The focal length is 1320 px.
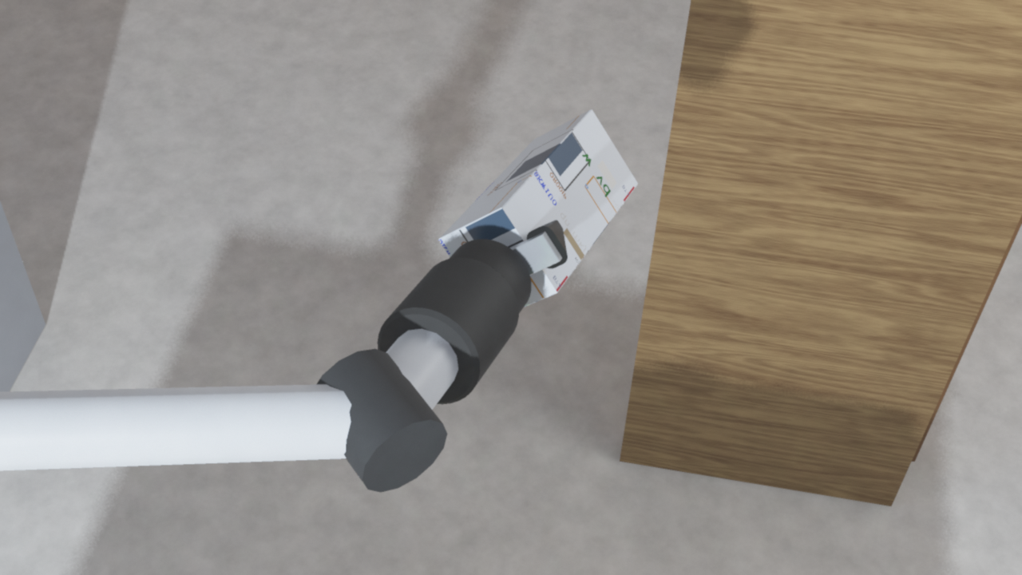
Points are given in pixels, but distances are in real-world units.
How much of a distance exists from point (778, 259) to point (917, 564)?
2.184 ft

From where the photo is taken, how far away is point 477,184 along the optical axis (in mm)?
2783

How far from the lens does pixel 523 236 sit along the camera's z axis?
36.21 inches

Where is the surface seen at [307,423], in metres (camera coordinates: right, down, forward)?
(-0.113, 0.076, 0.738)

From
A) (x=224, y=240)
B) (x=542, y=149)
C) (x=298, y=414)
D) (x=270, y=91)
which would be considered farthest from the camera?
(x=270, y=91)

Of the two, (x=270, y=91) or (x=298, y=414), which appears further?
(x=270, y=91)

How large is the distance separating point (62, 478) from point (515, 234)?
160.3 centimetres

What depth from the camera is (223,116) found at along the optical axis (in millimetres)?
2904

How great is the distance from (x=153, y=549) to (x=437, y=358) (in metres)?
1.542

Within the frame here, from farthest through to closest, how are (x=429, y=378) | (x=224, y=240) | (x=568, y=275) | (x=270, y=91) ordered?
1. (x=270, y=91)
2. (x=224, y=240)
3. (x=568, y=275)
4. (x=429, y=378)

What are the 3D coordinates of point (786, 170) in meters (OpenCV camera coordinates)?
(0.366, -0.156, 1.760)

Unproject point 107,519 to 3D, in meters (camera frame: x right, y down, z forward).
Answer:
(-0.678, 0.390, 2.223)

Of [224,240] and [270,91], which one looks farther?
[270,91]

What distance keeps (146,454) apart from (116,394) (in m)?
0.037

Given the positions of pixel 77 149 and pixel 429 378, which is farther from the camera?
pixel 77 149

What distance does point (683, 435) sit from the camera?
7.328 ft

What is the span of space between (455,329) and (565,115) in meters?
2.173

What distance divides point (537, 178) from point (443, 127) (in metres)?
1.965

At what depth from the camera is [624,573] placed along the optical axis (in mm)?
2180

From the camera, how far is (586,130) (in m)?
1.039

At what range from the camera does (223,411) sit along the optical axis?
0.730 metres

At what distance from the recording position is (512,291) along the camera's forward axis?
86.7 centimetres

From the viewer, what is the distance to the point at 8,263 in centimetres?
231.2
